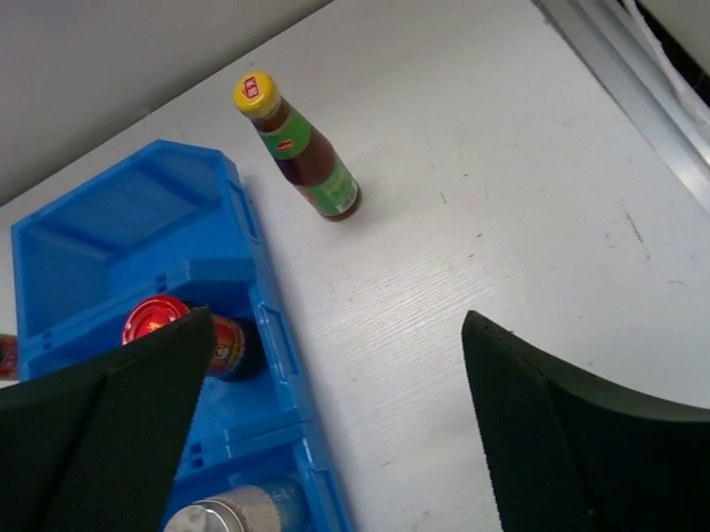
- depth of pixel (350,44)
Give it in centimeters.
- 53.8cm
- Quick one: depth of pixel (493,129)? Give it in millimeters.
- 449mm
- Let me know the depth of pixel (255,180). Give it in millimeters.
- 526mm
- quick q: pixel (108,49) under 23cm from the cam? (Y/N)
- N
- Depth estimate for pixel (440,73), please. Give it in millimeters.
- 486mm
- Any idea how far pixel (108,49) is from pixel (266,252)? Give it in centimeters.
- 33.6cm
